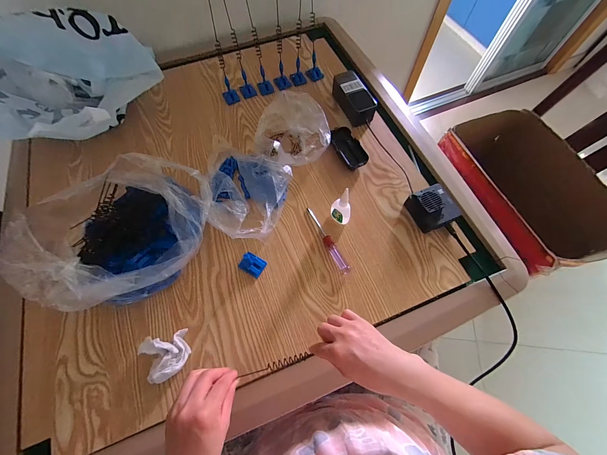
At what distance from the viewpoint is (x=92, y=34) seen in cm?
59.4

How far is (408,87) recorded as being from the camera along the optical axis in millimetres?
1368

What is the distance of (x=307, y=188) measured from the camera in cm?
55.3

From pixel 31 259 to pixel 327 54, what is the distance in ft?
2.58

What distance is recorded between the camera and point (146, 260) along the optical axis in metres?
0.46

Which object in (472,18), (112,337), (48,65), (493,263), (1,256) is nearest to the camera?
(1,256)

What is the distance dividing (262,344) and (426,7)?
1.38 meters

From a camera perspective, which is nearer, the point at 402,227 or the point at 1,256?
the point at 1,256

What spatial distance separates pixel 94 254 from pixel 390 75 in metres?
1.42

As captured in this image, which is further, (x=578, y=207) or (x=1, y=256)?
(x=578, y=207)

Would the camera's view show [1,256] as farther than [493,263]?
No

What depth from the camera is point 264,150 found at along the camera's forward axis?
1.816 feet

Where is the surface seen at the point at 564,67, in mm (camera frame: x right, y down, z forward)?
(1856, -1136, 1831)

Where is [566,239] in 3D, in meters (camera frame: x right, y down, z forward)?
(0.736, 0.033, 0.720)

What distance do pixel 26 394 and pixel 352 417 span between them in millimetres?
528

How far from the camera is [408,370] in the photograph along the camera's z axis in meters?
0.30

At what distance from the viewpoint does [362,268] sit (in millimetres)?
481

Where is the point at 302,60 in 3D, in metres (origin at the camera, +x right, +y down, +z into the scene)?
(-0.001, -0.465, 0.714)

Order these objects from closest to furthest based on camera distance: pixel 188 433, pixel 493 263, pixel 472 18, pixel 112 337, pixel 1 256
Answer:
1. pixel 188 433
2. pixel 1 256
3. pixel 112 337
4. pixel 493 263
5. pixel 472 18

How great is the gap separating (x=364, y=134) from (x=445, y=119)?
1.66 meters

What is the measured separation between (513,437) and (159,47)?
1.11 meters

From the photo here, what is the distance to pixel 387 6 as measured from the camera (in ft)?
3.54

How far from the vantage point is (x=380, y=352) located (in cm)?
32.0
